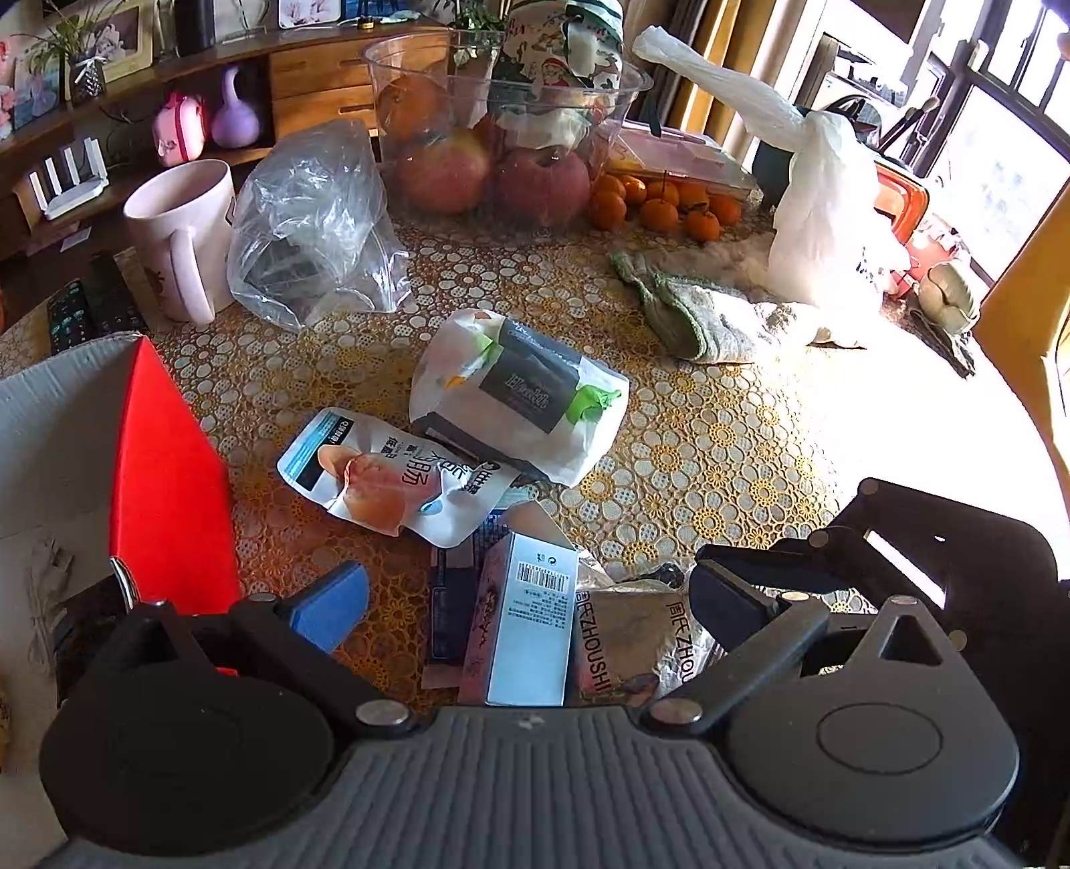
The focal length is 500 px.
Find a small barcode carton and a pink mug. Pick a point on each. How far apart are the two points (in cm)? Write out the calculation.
Small barcode carton: pixel (535, 629), depth: about 17.9 cm
Pink mug: pixel (180, 234), depth: about 22.9 cm
Gap across the image: about 29.0 cm
Depth gap = 22.9 - 17.9 = 5.0 cm
Distance = sqrt(gap across the image^2 + depth gap^2) = sqrt(29.0^2 + 5.0^2) = 29.4 cm
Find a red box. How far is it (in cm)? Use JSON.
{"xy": [167, 482], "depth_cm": 15.1}
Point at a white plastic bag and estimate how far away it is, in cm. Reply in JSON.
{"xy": [830, 221], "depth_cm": 32.5}
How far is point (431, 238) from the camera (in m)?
0.378
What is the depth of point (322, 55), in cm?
93.9
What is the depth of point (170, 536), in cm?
14.4
